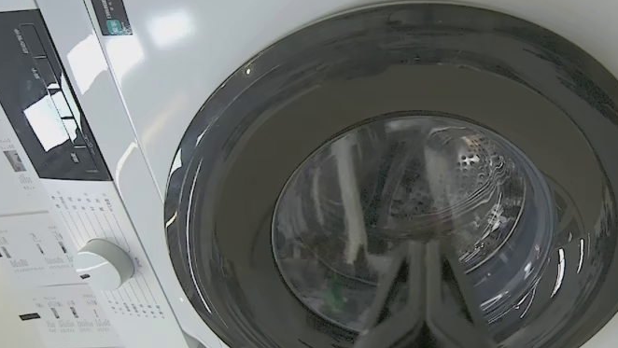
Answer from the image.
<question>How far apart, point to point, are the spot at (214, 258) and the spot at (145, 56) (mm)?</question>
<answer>approximately 202 mm</answer>
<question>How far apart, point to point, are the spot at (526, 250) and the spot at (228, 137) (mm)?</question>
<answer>approximately 346 mm</answer>
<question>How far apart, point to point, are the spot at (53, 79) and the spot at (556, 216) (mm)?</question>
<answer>approximately 512 mm</answer>
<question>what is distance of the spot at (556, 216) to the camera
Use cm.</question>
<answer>approximately 44.5 cm</answer>
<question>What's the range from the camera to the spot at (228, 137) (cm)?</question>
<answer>approximately 42.7 cm</answer>
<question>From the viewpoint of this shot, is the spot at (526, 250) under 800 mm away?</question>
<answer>yes</answer>
